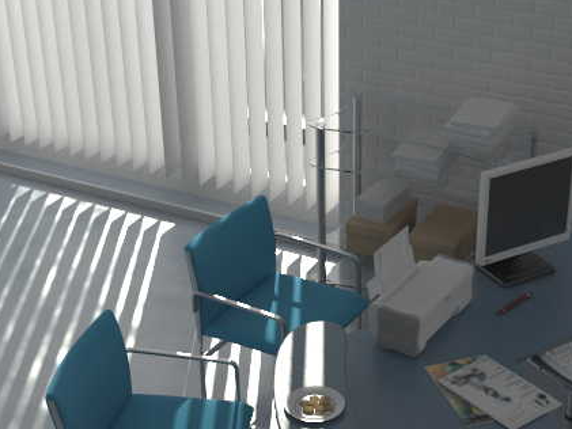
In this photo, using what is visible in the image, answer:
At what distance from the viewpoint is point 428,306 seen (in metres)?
3.57

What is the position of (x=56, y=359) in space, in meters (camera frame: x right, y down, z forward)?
(-0.94, 0.60, 4.97)

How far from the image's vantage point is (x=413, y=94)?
5.17 metres

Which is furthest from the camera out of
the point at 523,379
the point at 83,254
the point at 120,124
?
the point at 120,124

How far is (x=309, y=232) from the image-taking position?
19.3 feet

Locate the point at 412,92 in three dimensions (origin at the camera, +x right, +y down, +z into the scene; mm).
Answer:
(542, -521, 5169)

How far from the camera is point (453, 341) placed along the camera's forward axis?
144 inches

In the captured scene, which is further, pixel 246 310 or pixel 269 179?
pixel 269 179

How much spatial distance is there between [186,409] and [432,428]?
1.01 m

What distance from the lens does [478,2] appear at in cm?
484

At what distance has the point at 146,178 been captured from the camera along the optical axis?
6408 millimetres

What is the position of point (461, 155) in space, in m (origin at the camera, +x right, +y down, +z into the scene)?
(0.68, -0.23, 4.66)

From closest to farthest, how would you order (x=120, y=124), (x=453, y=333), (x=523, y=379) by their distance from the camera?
(x=523, y=379)
(x=453, y=333)
(x=120, y=124)

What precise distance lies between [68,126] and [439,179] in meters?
2.28

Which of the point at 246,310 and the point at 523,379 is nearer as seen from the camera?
the point at 523,379

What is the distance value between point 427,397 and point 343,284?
1827 millimetres

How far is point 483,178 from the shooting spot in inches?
148

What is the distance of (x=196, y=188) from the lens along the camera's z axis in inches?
247

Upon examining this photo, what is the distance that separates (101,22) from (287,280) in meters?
2.01

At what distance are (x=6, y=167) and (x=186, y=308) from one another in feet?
5.85

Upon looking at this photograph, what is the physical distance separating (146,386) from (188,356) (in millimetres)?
845

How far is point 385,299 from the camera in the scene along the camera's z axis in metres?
3.65
